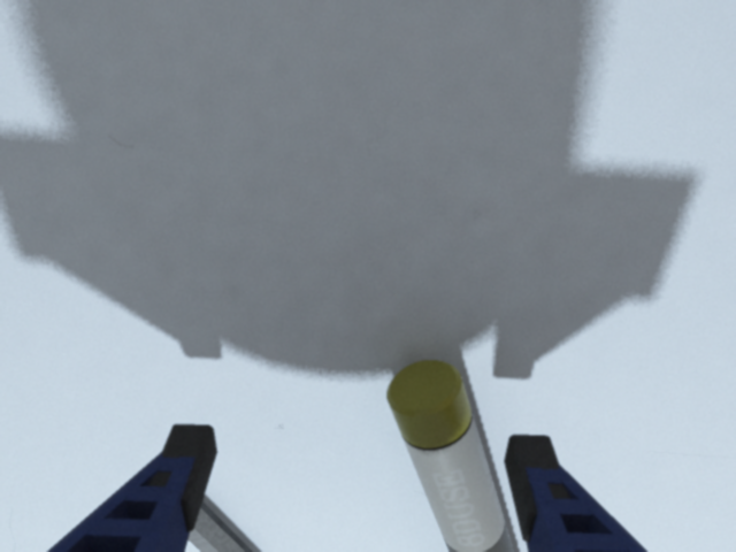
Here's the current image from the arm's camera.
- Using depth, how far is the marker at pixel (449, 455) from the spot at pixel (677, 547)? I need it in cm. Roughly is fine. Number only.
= 9
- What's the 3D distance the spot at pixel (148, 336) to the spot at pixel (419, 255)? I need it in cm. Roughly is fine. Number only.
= 6
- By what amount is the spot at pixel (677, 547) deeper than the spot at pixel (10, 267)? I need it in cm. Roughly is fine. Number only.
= 4
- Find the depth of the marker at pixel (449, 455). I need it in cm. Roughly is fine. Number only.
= 12
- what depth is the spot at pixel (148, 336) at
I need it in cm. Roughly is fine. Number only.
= 13
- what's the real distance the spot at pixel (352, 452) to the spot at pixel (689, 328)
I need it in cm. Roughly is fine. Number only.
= 8
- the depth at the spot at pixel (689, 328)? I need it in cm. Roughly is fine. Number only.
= 12
